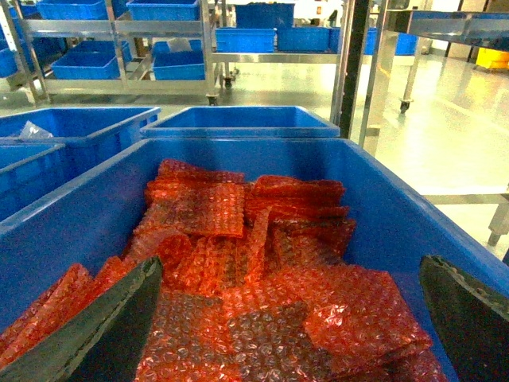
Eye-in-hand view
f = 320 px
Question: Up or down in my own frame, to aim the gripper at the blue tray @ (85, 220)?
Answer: The gripper should go down.

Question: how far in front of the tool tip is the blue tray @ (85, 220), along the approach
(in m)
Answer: About 0.19 m, forward only.

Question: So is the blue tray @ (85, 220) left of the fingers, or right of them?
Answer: The blue tray @ (85, 220)? left.

